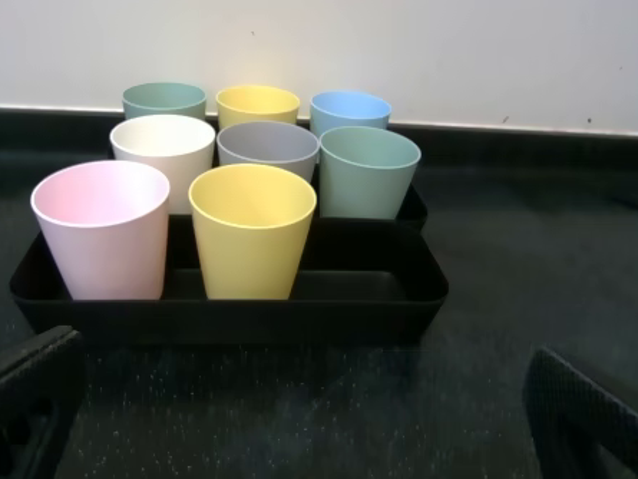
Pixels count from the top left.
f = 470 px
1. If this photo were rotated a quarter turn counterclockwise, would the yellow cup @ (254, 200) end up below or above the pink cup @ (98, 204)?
above
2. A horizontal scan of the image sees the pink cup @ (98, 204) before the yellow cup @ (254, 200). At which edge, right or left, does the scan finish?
right
